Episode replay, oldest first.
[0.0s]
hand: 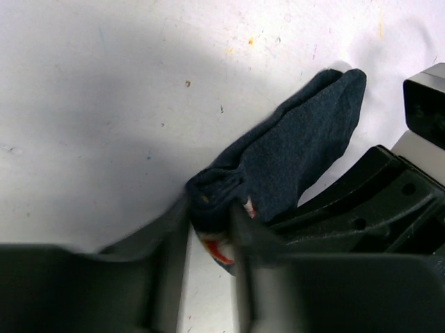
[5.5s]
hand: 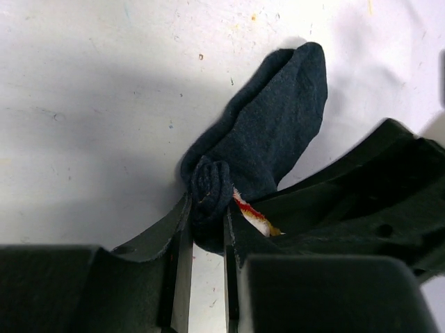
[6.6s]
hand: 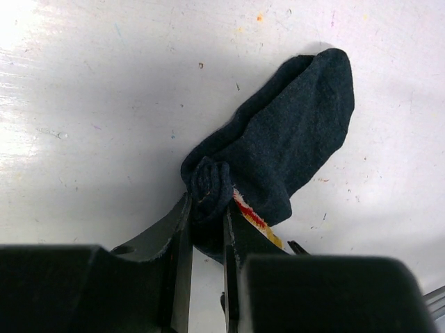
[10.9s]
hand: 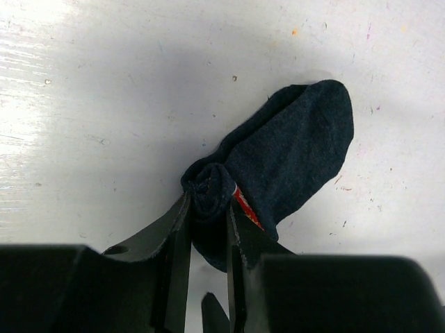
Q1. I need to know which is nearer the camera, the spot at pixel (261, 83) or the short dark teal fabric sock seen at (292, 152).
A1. Looks like the spot at pixel (261, 83).

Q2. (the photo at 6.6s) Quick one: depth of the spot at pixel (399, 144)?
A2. 26.0 cm from the camera.

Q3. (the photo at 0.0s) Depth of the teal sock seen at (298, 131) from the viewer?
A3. Approximately 18.3 cm.

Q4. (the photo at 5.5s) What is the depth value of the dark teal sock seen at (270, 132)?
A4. Approximately 18.3 cm.

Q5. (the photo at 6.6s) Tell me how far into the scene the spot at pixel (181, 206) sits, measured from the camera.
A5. Close to 12.1 cm.

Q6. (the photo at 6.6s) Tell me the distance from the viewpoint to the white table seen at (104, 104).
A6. It's 12.5 cm away.

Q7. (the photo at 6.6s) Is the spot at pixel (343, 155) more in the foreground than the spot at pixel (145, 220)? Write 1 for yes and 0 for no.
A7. 0

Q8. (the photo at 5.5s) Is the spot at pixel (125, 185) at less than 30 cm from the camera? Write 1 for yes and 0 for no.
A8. 1

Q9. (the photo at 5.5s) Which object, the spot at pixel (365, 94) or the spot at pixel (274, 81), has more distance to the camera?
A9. That's the spot at pixel (365, 94).

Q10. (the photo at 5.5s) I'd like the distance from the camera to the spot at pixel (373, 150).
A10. Around 17.1 cm.

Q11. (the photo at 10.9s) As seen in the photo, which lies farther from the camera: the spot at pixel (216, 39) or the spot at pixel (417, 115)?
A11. The spot at pixel (417, 115) lies farther out.

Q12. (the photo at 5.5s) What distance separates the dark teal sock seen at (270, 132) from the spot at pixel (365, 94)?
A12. Approximately 15.3 cm.

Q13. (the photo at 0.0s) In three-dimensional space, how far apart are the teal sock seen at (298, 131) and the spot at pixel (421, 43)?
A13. Roughly 20.2 cm.

